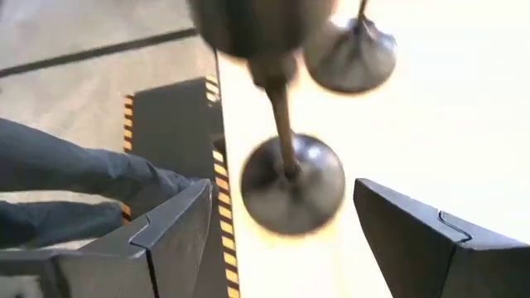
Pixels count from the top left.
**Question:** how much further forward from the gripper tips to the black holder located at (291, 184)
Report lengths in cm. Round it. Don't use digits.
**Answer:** Four centimetres.

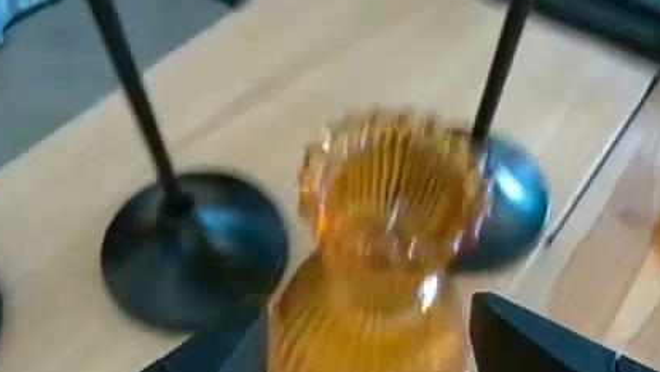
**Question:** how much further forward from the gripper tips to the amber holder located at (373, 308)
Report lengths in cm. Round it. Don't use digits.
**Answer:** Two centimetres.

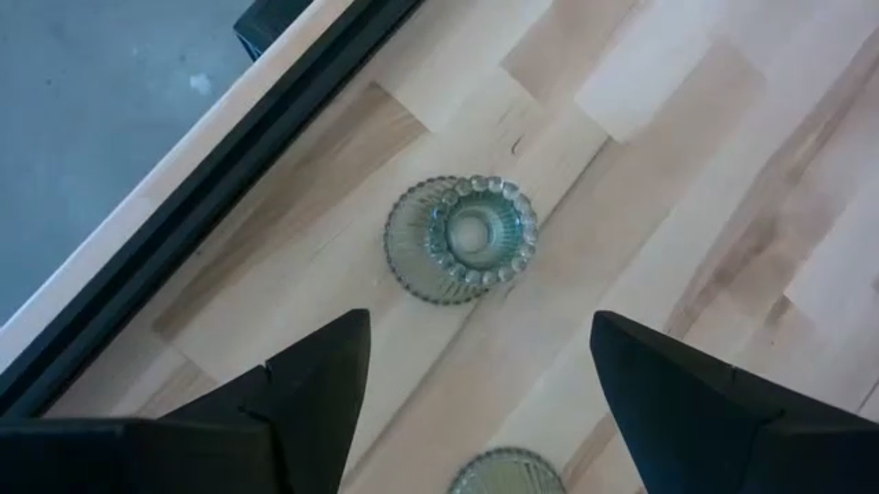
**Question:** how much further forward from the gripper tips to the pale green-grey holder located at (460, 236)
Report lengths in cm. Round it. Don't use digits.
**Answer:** Five centimetres.

